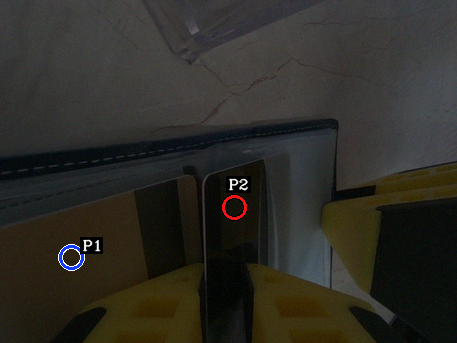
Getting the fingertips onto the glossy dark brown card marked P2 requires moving 0.2 centimeters right, 2.2 centimeters up and 0.9 centimeters forward.
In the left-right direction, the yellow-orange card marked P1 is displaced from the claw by 3.5 centimeters left.
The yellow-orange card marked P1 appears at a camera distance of 6.2 centimeters.
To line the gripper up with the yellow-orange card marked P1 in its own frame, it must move 2.8 centimeters up.
